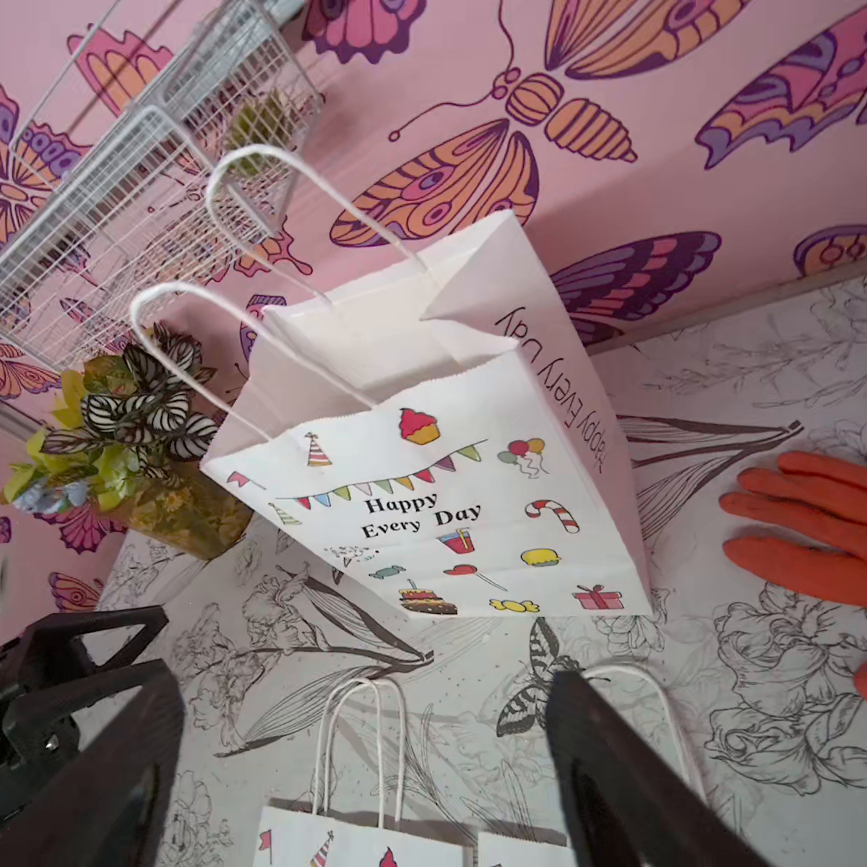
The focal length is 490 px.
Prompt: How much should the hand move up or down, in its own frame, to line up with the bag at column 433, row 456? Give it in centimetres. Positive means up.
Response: -4.4

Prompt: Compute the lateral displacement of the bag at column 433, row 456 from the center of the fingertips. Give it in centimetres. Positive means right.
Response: 3.7

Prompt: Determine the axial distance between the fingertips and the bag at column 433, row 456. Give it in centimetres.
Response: 16.8

